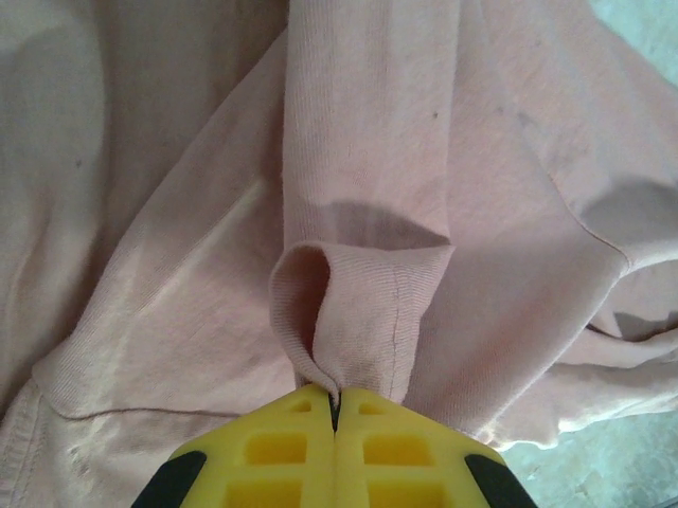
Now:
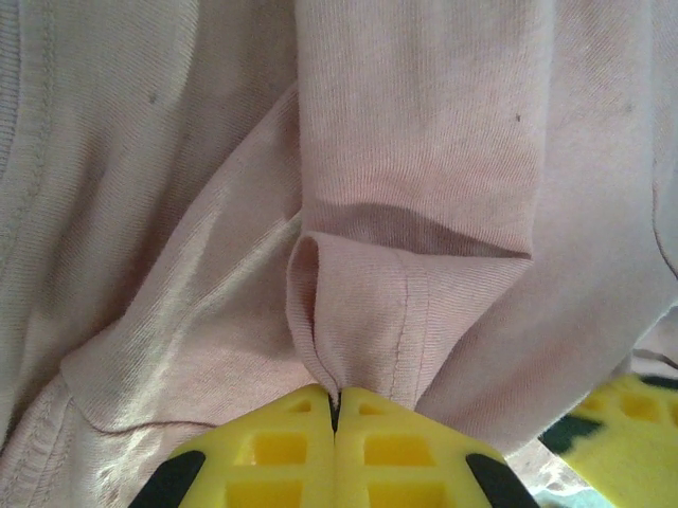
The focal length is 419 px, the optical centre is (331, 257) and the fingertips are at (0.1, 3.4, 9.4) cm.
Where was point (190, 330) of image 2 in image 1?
[134, 336]
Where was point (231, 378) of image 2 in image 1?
[176, 371]
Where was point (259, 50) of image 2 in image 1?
[162, 113]
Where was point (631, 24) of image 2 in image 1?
[481, 45]
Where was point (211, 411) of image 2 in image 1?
[162, 398]
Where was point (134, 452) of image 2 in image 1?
[98, 434]
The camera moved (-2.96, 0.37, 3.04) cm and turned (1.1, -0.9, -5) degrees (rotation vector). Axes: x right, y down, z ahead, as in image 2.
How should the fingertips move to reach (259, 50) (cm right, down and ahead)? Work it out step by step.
Match in image 1: (162, 113)
Lens distortion: small
Corrected for the turn = (162, 113) rotated by (-1.1, 0.9, 5) degrees = (183, 109)
Shift in x = 183 - 259 = -76 px
Pixels from centre = 183 - 331 = -148 px
Depth = (focal length × move right - pixels from centre × move ahead) / shift = (419 × (-2.96) - (-148) × 3.04) / (-76) = (-1240.24 - (-449.92)) / (-76) = -790.32 / (-76) = 10.4 cm
Right of the camera = (x - centre x) × depth / focal length = (259 - 331) × 10.4 / 419 = -1.8 cm
Down from the camera = (y - centre y) × depth / focal length = (50 - 257) × 10.4 / 419 = -5.1 cm
From the fingertips = (right, down, depth) - fingertips = (-1.8, -5.1, 10.4) - (0.1, 3.4, 9.4) = (-1.9, -8.5, 1.0) cm
If I closed now, would that point be between the fingertips? no
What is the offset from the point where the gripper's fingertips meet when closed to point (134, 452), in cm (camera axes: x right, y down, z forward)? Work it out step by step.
Match in image 1: (98, 434)
Lens distortion: small
Corrected for the turn = (98, 434) rotated by (-1.1, 0.9, 5) degrees = (90, 421)
Shift in x = 90 - 134 = -44 px
Pixels from centre = 90 - 331 = -241 px
Depth = (focal length × move right - pixels from centre × move ahead) / shift = (419 × (-2.96) - (-241) × 3.04) / (-44) = (-1240.24 - (-732.64)) / (-44) = -507.6 / (-44) = 11.5 cm
Right of the camera = (x - centre x) × depth / focal length = (134 - 331) × 11.5 / 419 = -5.4 cm
Down from the camera = (y - centre y) × depth / focal length = (452 - 257) × 11.5 / 419 = 5.4 cm
From the fingertips = (right, down, depth) - fingertips = (-5.4, 5.4, 11.5) - (0.1, 3.4, 9.4) = (-5.5, 2.0, 2.1) cm
If I closed now, would that point be between the fingertips? no
